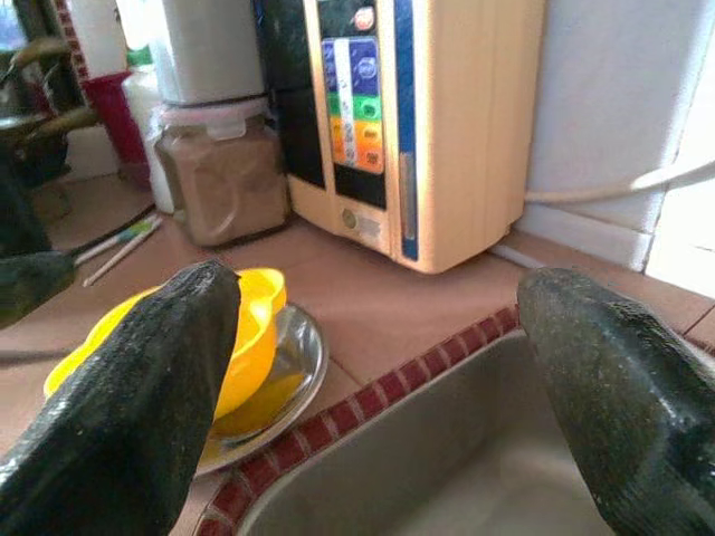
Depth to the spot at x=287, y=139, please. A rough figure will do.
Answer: Approx. 461 millimetres.
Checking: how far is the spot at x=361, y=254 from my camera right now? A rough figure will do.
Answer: Approx. 446 millimetres.
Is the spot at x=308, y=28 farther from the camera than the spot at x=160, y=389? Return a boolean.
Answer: True
